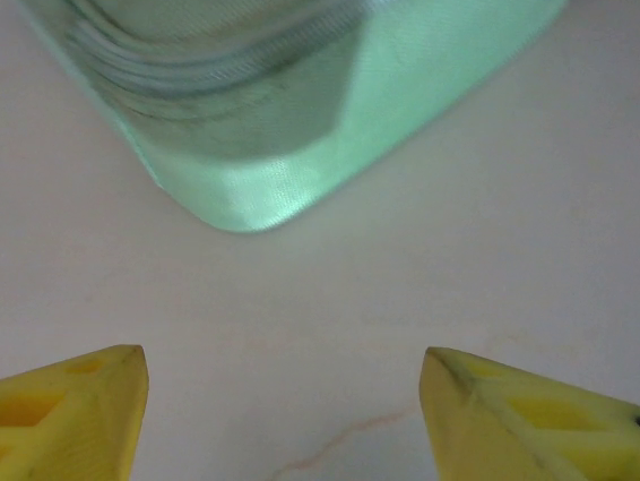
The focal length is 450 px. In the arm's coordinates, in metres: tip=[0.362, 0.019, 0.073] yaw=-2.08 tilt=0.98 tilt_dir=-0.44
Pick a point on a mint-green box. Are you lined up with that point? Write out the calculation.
Mint-green box: pixel (292, 74)
Where the gripper would land, going straight down: (303, 400)
Gap right in the picture ≈ 0.004 m
Gap up in the picture ≈ 0.071 m
Picture right, in the arm's axes = (cos(yaw), sin(yaw)) = (cos(-2.08), sin(-2.08)) = (-0.487, -0.873)
Picture up, in the arm's axes = (-sin(yaw), cos(yaw)) = (0.873, -0.487)
Move = gap right × picture right + gap up × picture up = 0.004 × (-0.487, -0.873) + 0.071 × (0.873, -0.487) = (0.060, -0.038) m
Goal = tip + move = (0.362, 0.019) + (0.060, -0.038) = (0.422, -0.019) m
Distance to move = √(0.060² + (-0.038)²) = 0.071 m
Lined up (within 0.02 m)? 0.071 ≥ 0.02, so no
